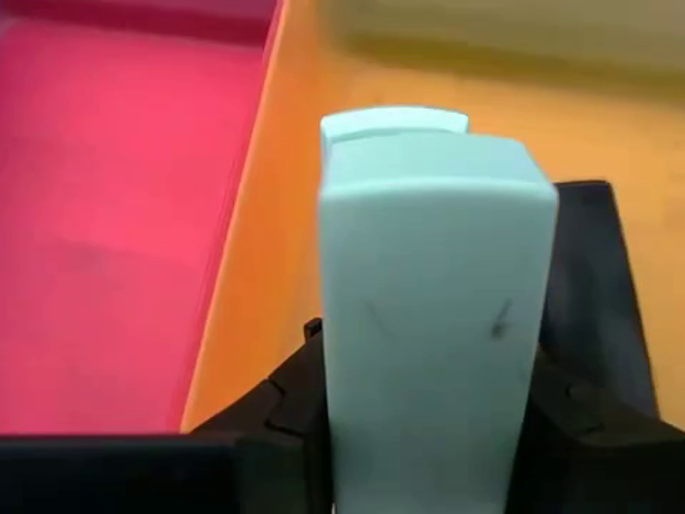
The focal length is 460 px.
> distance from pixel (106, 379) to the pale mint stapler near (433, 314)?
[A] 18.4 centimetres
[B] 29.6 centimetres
[A]
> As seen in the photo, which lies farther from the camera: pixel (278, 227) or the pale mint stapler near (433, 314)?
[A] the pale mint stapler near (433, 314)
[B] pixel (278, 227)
[B]
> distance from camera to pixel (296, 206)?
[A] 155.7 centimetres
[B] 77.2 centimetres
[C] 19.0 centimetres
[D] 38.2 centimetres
[C]
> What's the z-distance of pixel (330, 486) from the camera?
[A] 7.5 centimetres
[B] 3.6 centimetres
[A]
